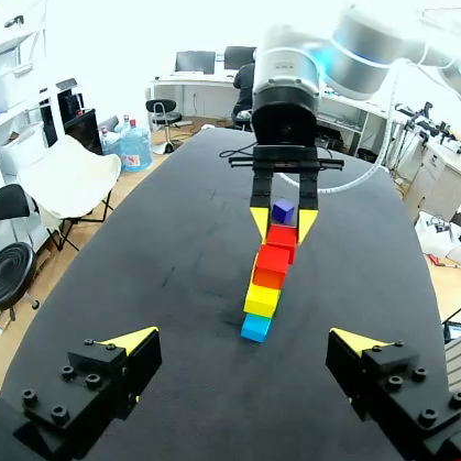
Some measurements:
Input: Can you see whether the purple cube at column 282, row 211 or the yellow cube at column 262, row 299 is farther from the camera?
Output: purple cube
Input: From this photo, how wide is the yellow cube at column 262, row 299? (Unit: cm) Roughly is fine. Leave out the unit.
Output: 3
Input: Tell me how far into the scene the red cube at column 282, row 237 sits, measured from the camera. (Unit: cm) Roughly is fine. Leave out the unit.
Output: 24
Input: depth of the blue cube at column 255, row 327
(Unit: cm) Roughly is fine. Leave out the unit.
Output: 26
